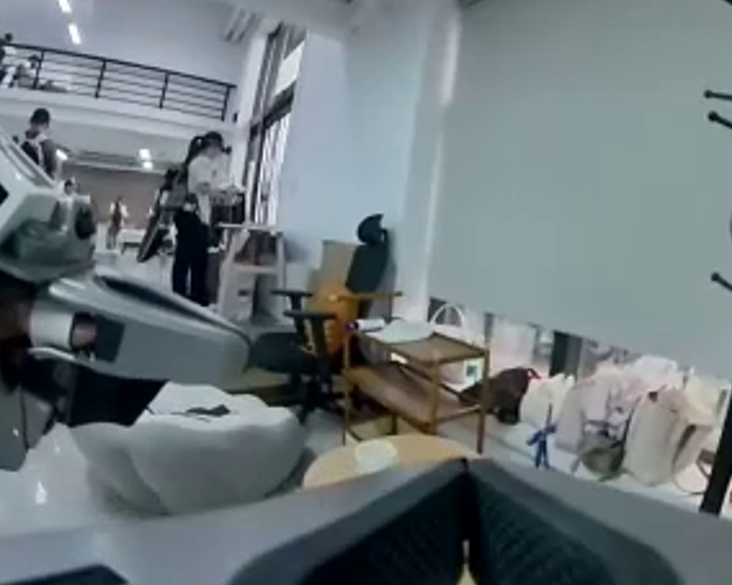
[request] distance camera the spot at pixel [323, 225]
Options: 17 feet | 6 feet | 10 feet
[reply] 10 feet
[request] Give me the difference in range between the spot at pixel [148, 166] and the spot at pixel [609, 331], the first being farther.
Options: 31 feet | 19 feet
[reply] 19 feet
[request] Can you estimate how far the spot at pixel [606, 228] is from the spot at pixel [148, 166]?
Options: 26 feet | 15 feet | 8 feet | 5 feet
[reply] 26 feet
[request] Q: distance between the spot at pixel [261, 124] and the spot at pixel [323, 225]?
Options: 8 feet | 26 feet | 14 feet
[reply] 14 feet
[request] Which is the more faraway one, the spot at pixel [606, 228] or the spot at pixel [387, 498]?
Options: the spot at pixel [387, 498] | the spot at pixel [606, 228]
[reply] the spot at pixel [606, 228]
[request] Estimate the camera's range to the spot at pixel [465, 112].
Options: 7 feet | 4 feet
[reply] 7 feet
